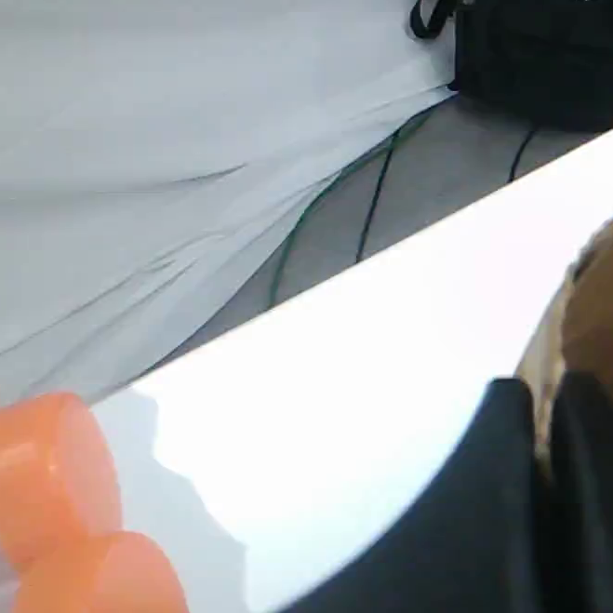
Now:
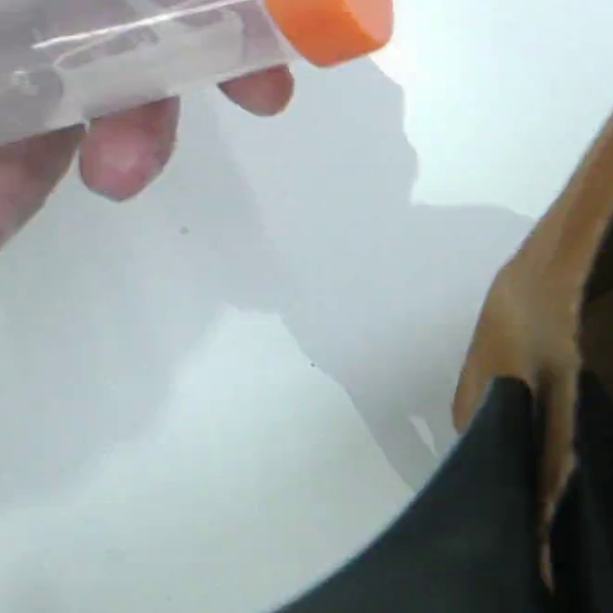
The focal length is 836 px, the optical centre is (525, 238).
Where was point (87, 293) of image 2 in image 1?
out of view
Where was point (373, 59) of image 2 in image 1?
[213, 502]
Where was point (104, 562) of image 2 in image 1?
out of view
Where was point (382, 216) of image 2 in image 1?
out of view
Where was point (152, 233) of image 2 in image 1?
out of view
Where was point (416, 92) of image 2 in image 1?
[259, 537]
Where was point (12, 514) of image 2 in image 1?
out of view
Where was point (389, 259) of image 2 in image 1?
out of view
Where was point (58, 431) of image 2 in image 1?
out of view
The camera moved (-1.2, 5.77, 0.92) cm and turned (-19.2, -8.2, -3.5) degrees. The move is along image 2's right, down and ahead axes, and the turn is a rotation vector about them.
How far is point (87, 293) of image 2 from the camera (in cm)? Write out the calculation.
Match in image 1: out of view, so can't triangulate
Depth by eye ≈ 36.2 cm
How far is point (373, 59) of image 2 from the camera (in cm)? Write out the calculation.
Match in image 1: (213, 502)
Lens distortion: small
Without the rotation = (213, 502) rotated by (19.2, 8.2, 3.5) degrees = (348, 194)
Parallax in y = 194 − 59 = 135 px
Pixels from centre = 194 − 238 = -44 px
Depth = (focal length × move down − pixels from centre × move ahead) ÷ parallax = (836 × 5.77 − (-44) × 0.92) ÷ 135 = (4823.72 − (-40.48)) ÷ 135 = 4864.2 ÷ 135 = 36.0 cm
